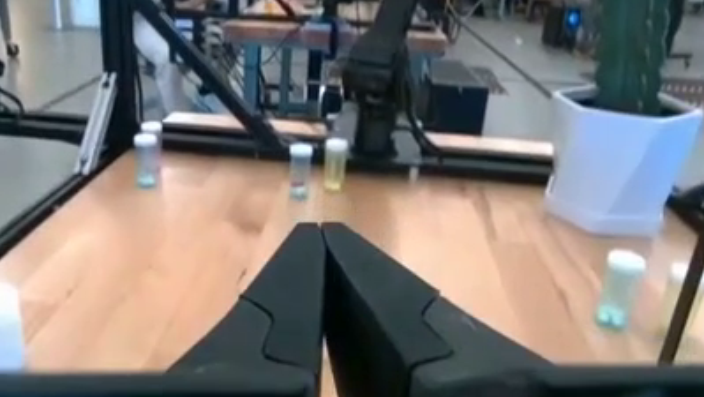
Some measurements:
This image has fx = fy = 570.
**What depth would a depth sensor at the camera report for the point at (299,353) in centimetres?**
6.3 centimeters

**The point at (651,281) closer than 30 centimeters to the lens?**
nope

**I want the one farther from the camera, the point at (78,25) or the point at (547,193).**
the point at (78,25)

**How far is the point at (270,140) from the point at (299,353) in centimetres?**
74.2 centimeters

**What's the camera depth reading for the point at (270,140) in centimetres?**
79.0 centimeters

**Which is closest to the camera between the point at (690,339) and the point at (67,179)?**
the point at (690,339)

